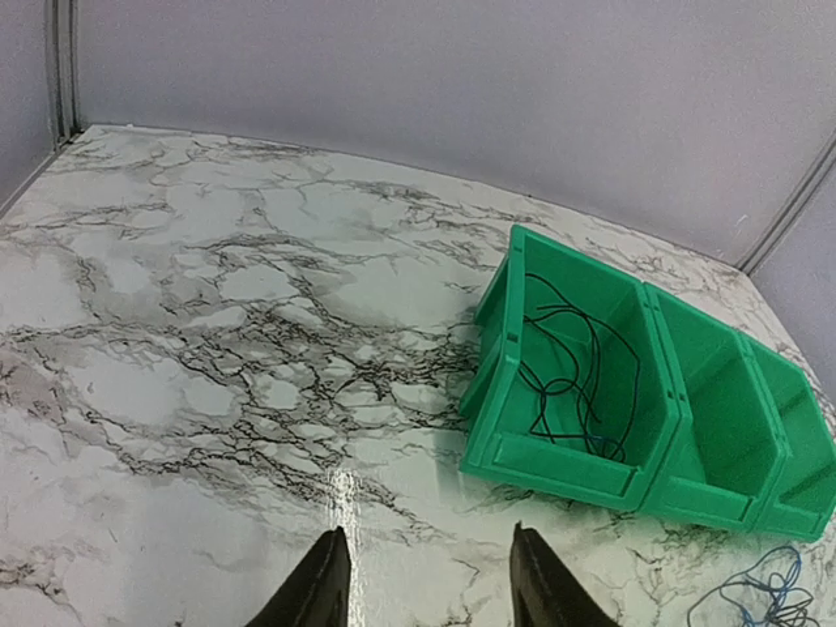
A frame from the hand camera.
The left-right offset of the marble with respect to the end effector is 125mm to the left.
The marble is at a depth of 275mm.
